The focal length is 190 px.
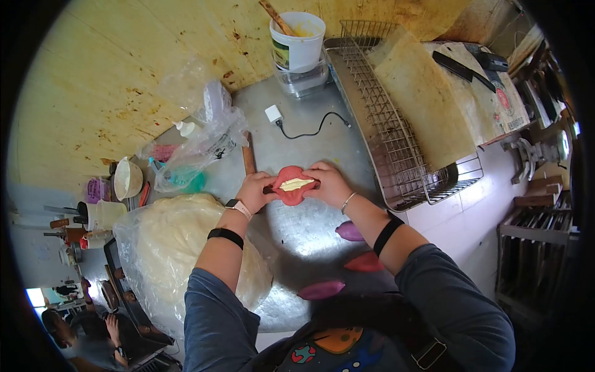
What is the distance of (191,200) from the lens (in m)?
0.510

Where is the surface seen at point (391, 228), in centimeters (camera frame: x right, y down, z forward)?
(18.6, 8.8, 32.8)

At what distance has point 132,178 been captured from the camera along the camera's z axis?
21.46 inches

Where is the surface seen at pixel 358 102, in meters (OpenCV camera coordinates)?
(0.171, -0.216, 0.461)

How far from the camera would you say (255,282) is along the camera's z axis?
0.437 metres

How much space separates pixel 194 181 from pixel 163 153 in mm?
213

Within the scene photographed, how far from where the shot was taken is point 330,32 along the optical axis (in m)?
0.413

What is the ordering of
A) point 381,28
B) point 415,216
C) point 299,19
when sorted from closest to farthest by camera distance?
point 299,19
point 381,28
point 415,216

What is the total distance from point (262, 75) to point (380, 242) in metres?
0.579

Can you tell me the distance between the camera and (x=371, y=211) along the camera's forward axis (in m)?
0.363

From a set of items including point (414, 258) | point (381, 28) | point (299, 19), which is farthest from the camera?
point (381, 28)

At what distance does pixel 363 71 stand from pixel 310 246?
525mm

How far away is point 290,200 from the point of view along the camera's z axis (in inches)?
18.89

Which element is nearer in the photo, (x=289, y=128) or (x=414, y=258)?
(x=414, y=258)

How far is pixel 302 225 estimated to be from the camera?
0.486 meters

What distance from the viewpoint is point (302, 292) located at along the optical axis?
44.6 centimetres

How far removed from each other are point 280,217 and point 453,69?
31.03 inches

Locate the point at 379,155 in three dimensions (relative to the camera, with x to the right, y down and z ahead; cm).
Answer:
(21.0, -6.7, 44.1)

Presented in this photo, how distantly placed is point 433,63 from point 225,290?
708 millimetres

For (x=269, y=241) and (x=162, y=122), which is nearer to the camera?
(x=269, y=241)

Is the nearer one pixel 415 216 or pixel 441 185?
pixel 441 185

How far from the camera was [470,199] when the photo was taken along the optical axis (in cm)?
105.4

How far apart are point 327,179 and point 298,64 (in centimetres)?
27.7
